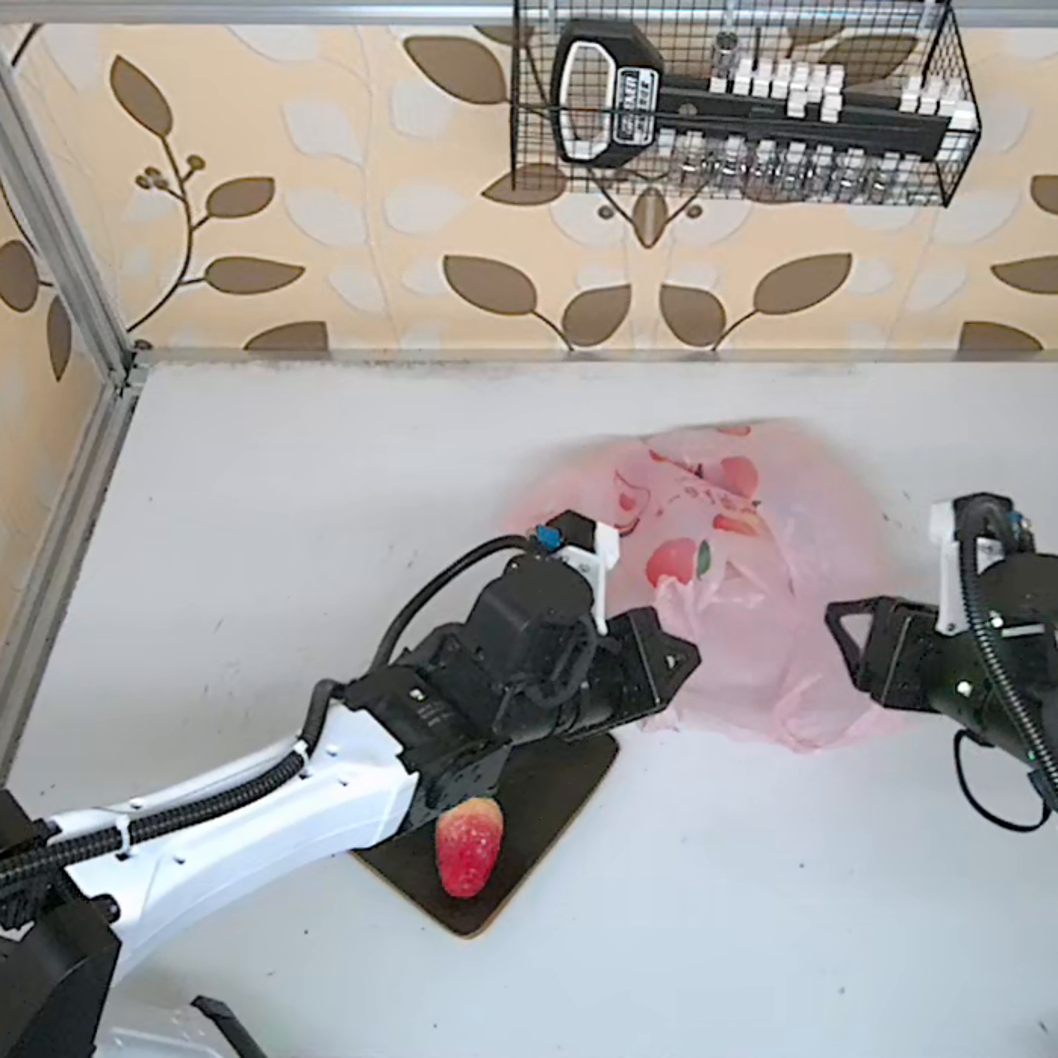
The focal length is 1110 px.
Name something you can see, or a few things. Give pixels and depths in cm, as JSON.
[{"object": "black tool set in basket", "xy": [615, 102], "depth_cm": 86.0}]
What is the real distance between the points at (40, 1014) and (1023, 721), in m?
0.467
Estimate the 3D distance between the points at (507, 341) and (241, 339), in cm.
30.3
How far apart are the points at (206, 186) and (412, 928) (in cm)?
72.3
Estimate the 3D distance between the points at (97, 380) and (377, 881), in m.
0.702
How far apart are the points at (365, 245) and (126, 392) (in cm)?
32.5
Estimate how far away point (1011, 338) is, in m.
1.246
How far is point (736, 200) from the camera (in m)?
1.134
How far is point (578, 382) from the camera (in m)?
1.219
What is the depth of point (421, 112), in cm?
103.0
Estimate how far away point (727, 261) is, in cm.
116.9
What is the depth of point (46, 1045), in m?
0.425
